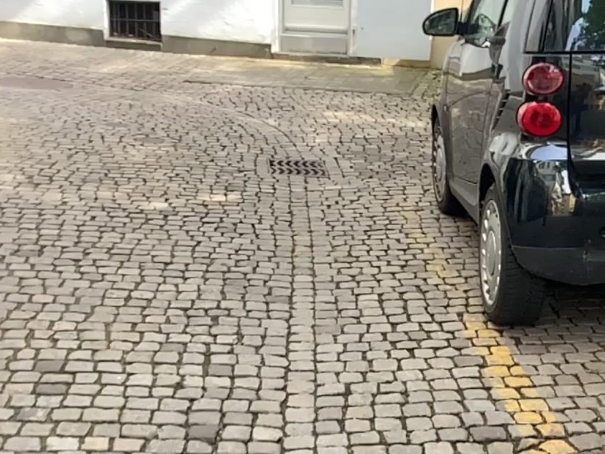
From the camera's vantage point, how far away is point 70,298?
15.3 ft

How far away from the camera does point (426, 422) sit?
140 inches

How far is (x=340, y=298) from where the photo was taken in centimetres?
480

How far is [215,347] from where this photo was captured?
4202 mm

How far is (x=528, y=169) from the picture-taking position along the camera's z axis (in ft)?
13.7

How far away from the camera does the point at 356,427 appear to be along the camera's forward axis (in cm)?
352
